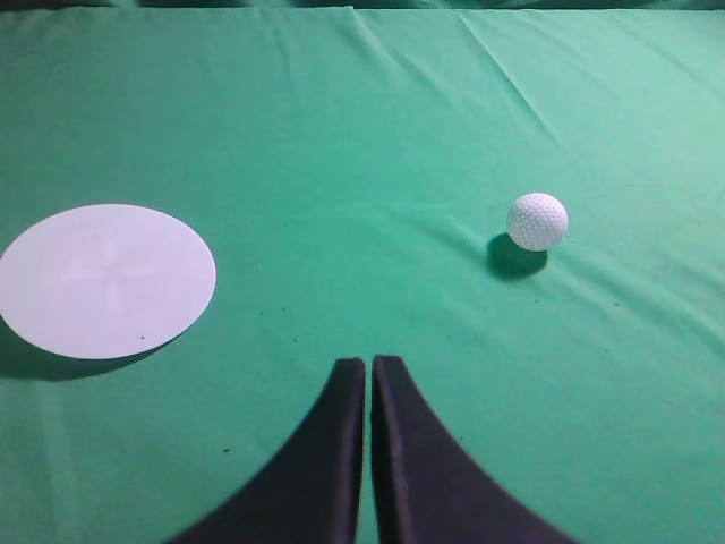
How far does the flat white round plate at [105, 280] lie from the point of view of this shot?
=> 327 millimeters
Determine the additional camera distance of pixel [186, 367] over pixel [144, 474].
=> 41 millimeters
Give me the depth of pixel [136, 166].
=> 417 millimeters
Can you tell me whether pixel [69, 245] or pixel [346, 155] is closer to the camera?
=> Pixel [69, 245]
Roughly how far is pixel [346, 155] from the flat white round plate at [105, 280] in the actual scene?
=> 208 millimeters
